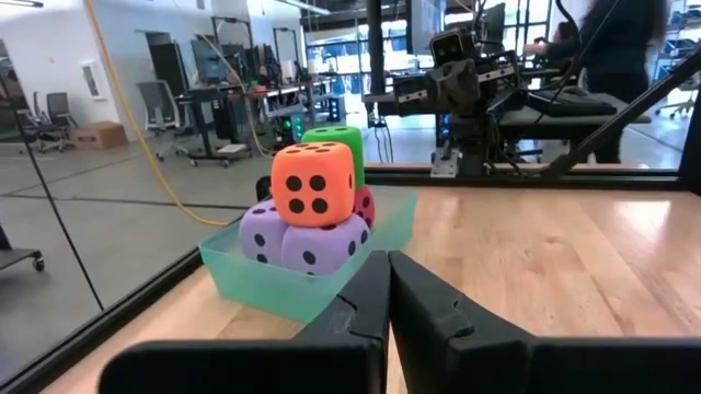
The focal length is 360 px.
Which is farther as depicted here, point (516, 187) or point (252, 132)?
point (252, 132)

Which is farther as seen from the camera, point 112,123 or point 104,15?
point 112,123

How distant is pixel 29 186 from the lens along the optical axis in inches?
153.63

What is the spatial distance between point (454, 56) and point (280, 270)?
1.356ft

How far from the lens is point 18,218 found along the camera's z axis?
3108mm

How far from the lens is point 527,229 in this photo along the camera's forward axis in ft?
1.735

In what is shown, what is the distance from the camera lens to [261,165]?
4184 mm

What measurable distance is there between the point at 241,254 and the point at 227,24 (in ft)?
18.318

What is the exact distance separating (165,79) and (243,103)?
3.757 ft

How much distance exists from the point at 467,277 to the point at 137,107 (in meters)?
5.782

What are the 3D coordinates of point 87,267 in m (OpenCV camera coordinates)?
(-1.666, 0.421, 2.196)

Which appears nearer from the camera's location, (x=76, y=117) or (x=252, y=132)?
(x=252, y=132)

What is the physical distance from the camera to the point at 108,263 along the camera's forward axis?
224.1cm

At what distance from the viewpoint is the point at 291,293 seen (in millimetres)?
360

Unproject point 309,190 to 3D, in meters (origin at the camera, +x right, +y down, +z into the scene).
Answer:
(-0.046, -0.010, 0.372)

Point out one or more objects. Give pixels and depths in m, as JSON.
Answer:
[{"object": "teal tray", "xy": [274, 294], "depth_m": 0.373}]

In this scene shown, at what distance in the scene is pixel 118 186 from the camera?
149.52 inches

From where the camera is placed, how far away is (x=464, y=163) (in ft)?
2.350
